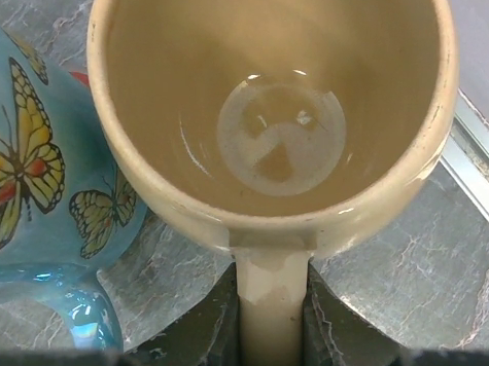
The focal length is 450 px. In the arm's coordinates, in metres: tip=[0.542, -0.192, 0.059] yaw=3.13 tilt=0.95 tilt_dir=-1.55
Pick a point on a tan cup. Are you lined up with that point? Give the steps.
Tan cup: pixel (198, 34)
Spot straight below the gripper: (272, 270)
Offset right in the image ≈ -0.023 m
Offset up in the image ≈ 0.073 m
Image right, in the arm's axes = (cos(yaw), sin(yaw)) = (cos(3.13), sin(3.13)) = (-1.000, 0.012)
Image up, in the arm's axes = (-sin(yaw), cos(yaw)) = (-0.012, -1.000)
Move = offset right × image right + offset up × image up = -0.023 × (-1.000, 0.012) + 0.073 × (-0.012, -1.000) = (0.022, -0.073) m
Goal = tip + move = (0.542, -0.192) + (0.022, -0.073) = (0.564, -0.265) m
Length of the move = √(0.022² + (-0.073)²) = 0.076 m
Lined up (within 0.02 m)? 0.076 ≥ 0.02, so no
